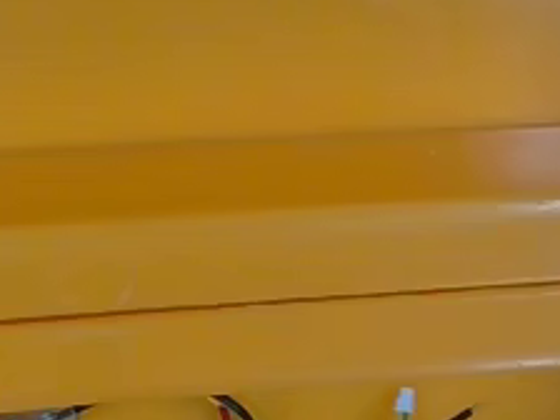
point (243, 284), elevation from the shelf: 0.063 meters
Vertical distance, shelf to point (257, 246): 0.063 meters
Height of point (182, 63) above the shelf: 0.000 meters
